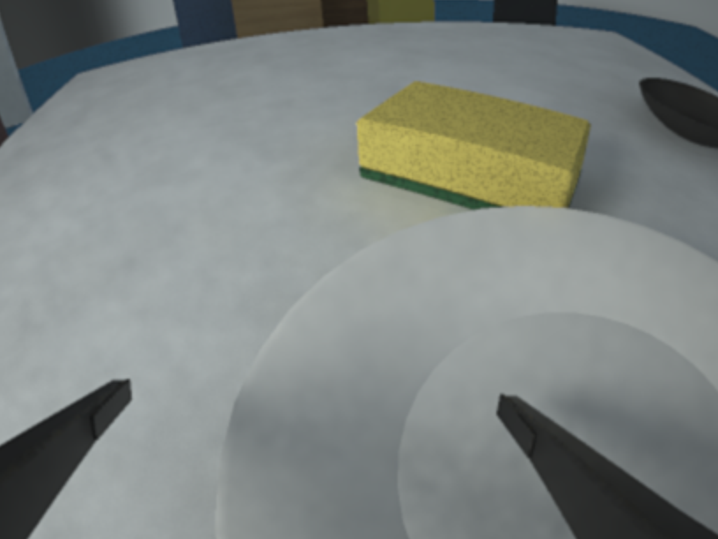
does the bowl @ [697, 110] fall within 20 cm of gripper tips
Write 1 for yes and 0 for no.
0

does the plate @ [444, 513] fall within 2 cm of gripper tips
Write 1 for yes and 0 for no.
0

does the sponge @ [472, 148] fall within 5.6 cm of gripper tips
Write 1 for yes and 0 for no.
0

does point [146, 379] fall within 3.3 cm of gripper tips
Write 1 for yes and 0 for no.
0

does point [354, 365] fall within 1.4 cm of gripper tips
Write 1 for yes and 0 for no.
0

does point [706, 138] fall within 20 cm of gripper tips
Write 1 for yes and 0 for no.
0

